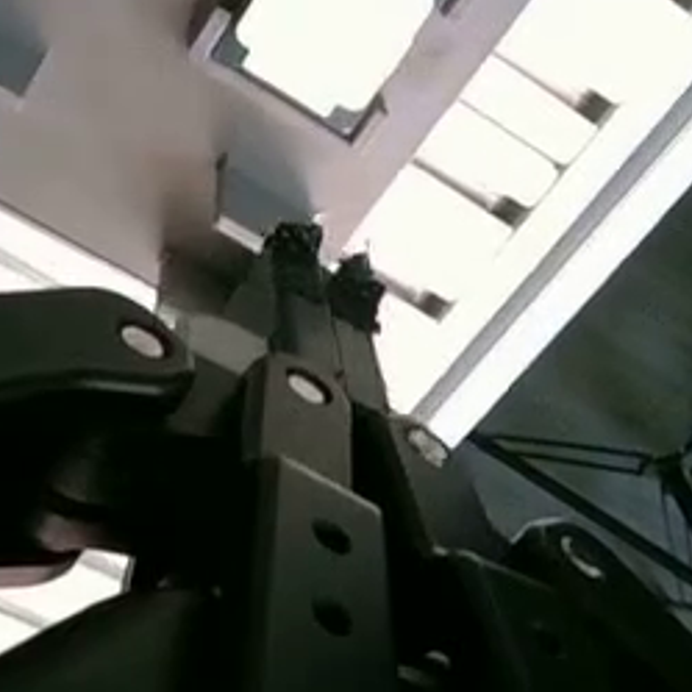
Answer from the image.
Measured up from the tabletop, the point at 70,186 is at zero inches.
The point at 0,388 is nine inches above the tabletop.
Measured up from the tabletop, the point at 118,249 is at zero inches.
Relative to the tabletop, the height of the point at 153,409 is nine inches.
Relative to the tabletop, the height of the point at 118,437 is nine inches.
